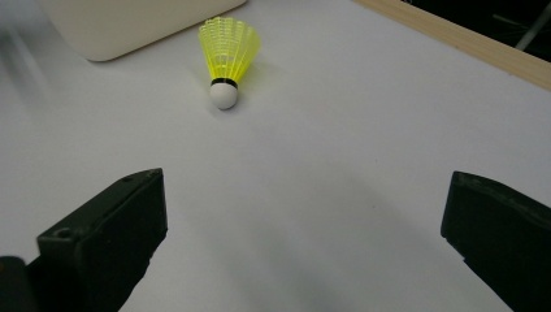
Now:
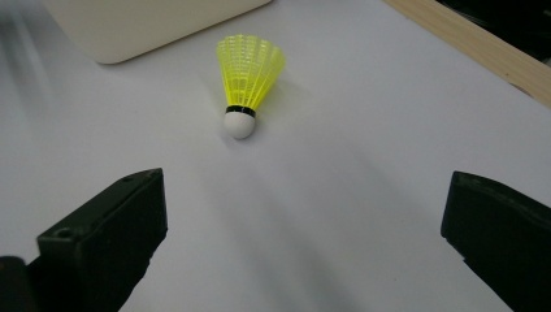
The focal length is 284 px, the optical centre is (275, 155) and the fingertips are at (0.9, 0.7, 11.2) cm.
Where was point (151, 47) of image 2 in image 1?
[140, 44]
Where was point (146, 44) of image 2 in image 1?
[134, 42]
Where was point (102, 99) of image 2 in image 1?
[96, 90]
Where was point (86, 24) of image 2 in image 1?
[80, 21]
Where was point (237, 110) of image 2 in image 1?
[220, 81]
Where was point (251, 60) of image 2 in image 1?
[229, 38]
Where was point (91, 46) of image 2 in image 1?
[85, 43]
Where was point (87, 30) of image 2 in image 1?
[81, 28]
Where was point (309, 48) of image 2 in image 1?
[282, 36]
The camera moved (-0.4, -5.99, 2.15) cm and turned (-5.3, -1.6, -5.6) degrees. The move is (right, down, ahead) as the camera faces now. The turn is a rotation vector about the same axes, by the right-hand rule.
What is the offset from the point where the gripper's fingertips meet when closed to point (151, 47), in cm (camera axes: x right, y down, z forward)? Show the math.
In image 1: (140, 44)
Lens distortion: small
Corrected for the turn = (140, 44) rotated by (5.3, 1.6, 5.6) degrees = (157, 1)
Shift in y = 1 - 47 = -46 px
Pixels from centre = 1 - 155 = -154 px
Depth = (focal length * move down - pixels from centre * move ahead) / shift = (284 * (-5.99) - (-154) * 2.15) / (-46) = (-1701.16 - (-331.1)) / (-46) = -1370.06 / (-46) = 29.8 cm
Right of the camera ~ -13.1 cm
Down from the camera ~ -11.5 cm
Offset = (right, down, depth) - fingertips = (-13.1, -11.5, 29.8) - (0.9, 0.7, 11.2) = (-14.0, -12.2, 18.6) cm
Between the fingers? no
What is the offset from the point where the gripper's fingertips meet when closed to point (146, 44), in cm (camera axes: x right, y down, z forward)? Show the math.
In image 1: (134, 42)
Lens distortion: small
Corrected for the turn = (134, 42) rotated by (5.3, 1.6, 5.6) degrees = (151, -1)
Shift in y = -1 - 44 = -45 px
Pixels from centre = -1 - 155 = -156 px
Depth = (focal length * move down - pixels from centre * move ahead) / shift = (284 * (-5.99) - (-156) * 2.15) / (-45) = (-1701.16 - (-335.4)) / (-45) = -1365.76 / (-45) = 30.4 cm
Right of the camera ~ -14.0 cm
Down from the camera ~ -12.0 cm
Offset = (right, down, depth) - fingertips = (-14.0, -12.0, 30.4) - (0.9, 0.7, 11.2) = (-14.9, -12.7, 19.2) cm
Between the fingers? no
